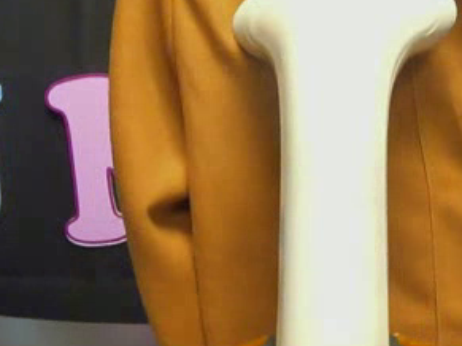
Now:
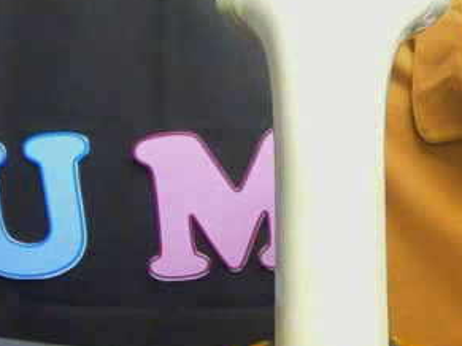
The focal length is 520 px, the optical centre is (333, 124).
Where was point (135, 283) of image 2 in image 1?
[54, 248]
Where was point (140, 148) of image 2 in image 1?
[53, 93]
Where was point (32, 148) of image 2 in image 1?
out of view
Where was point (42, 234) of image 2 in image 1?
out of view
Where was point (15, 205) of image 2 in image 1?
out of view
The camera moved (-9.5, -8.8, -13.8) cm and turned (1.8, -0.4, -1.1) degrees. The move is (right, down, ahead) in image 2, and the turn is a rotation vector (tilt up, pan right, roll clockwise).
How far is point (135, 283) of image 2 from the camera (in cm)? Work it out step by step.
In image 1: (54, 248)
Lens distortion: too large to triangulate
Estimated depth ≈ 89.0 cm
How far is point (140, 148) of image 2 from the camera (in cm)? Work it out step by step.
In image 1: (53, 93)
Lens distortion: too large to triangulate
Estimated depth ≈ 90.2 cm
